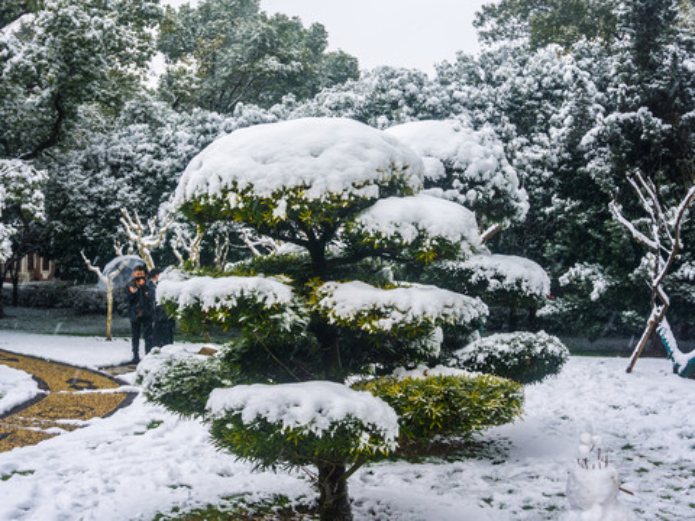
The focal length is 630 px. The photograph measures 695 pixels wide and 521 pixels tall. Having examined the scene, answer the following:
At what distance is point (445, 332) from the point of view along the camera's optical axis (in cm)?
721

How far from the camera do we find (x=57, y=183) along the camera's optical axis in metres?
20.0

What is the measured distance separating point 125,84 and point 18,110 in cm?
476

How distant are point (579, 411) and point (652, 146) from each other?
8093 mm

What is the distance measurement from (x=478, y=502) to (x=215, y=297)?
2.91 meters

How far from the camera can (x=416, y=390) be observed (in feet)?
12.9

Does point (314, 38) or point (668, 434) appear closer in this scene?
point (668, 434)

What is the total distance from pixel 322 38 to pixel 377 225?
3116 centimetres

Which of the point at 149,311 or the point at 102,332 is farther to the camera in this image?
the point at 102,332

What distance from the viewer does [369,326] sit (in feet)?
12.9

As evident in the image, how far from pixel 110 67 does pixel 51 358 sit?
25.3ft

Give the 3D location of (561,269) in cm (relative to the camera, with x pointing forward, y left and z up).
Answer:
(1605, -556, -24)

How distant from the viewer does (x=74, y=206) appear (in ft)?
65.5

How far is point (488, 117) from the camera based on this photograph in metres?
15.1

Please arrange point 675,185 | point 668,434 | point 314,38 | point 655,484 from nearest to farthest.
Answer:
point 655,484, point 668,434, point 675,185, point 314,38

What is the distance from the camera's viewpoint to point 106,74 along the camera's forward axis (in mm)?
15676

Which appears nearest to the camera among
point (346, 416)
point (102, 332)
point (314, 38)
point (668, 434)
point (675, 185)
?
point (346, 416)

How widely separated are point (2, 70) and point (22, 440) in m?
11.3

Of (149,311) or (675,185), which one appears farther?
(675,185)

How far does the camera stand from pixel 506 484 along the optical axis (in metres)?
5.68

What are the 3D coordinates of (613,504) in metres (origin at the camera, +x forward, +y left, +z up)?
(3.58, -1.55, -1.42)

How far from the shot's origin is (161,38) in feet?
89.7

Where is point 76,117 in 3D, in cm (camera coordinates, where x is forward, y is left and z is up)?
(1722, 730, 384)
